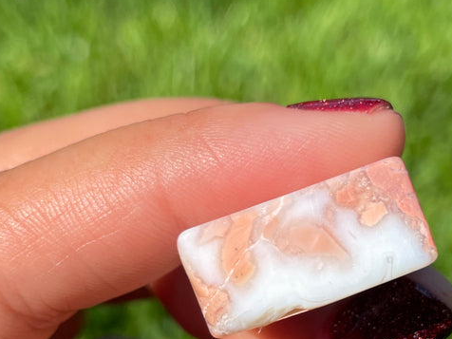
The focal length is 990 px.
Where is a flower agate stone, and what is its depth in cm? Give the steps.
Location: (306, 248)
Endpoints: (195, 287), (420, 209)
Size in the image = √((420 − 195)² + (287 − 209)²) = 238 px
Physical size ≈ 3.0 cm
Depth = focal length × physical size ÷ size in the image = 990 × 3.0 ÷ 238 = 12.5 cm
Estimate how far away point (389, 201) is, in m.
0.127
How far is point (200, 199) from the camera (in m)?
0.155
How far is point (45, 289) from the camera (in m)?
0.151
